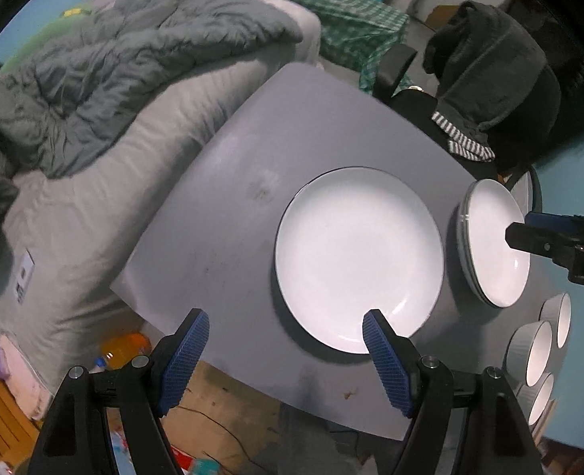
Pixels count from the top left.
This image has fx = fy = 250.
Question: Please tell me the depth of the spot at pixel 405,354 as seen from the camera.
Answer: The range from the camera to the spot at pixel 405,354 is 7.6 cm.

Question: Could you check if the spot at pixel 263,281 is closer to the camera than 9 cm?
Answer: no

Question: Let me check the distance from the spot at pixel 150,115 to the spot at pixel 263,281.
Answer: Going straight from the spot at pixel 150,115 to the spot at pixel 263,281 covers 55.2 cm.

